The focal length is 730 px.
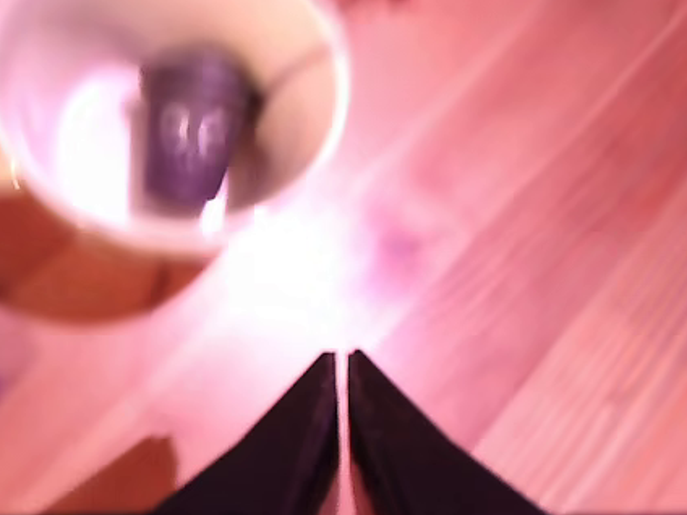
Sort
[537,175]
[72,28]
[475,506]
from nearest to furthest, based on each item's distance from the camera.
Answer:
1. [475,506]
2. [72,28]
3. [537,175]

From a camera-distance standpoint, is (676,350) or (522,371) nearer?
(522,371)

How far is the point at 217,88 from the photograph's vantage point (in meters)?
0.206

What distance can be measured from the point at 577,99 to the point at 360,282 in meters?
0.120

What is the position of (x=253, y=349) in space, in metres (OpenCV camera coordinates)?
(-0.029, 0.029, 0.234)

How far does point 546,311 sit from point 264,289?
10.4 cm

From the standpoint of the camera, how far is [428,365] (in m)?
0.252

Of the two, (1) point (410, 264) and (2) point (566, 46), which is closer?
(1) point (410, 264)

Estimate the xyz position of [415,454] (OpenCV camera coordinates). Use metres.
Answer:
(0.009, 0.024, 0.092)

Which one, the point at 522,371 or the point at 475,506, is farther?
the point at 522,371

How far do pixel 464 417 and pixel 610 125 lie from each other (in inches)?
5.18

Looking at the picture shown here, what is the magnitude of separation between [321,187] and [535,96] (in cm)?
9.7

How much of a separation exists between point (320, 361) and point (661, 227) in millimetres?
212

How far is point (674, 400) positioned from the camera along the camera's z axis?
0.912 ft

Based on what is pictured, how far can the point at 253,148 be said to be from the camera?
0.747 feet

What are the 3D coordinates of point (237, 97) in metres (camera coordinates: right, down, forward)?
(-0.031, -0.047, 0.210)

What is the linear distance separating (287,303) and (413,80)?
0.098 meters

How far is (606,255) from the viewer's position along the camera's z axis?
28.1 cm

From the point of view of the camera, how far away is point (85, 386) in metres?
0.217

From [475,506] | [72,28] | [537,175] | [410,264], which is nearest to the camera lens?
[475,506]

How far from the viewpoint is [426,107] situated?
0.271 meters

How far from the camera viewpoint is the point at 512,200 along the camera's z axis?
10.78 inches

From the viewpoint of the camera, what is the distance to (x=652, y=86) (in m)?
0.304
